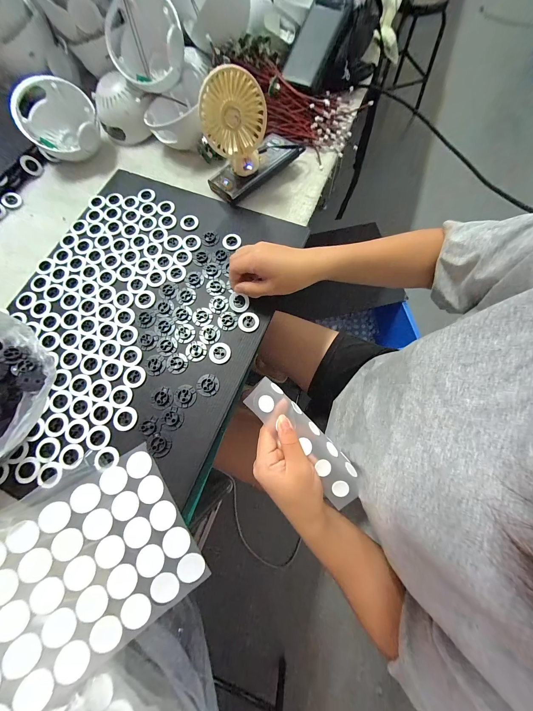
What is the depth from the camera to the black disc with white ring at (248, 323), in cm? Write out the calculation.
Edge pixels: (237, 322), (259, 322)
True size across the view ≈ 3.0 cm
Size in pixels = 259 − 237 = 22 px
Focal length ≈ 250 px
Depth = focal length × true size / size in pixels = 250 × 3.0 / 22 = 34.1 cm
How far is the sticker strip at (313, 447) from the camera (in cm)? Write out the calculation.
Edge pixels: (256, 385), (355, 499)
True size across the view ≈ 16.6 cm
Size in pixels = √((355 − 256)² + (499 − 385)²) = 151 px
Depth = focal length × true size / size in pixels = 250 × 16.6 / 151 = 27.5 cm
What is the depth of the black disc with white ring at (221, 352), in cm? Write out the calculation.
Edge pixels: (208, 353), (231, 353)
True size across the view ≈ 3.0 cm
Size in pixels = 231 − 208 = 23 px
Depth = focal length × true size / size in pixels = 250 × 3.0 / 23 = 32.6 cm
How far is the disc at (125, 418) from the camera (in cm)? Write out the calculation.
Edge pixels: (125, 406), (125, 431)
True size across the view ≈ 3.0 cm
Size in pixels = 431 − 406 = 25 px
Depth = focal length × true size / size in pixels = 250 × 3.0 / 25 = 30.0 cm
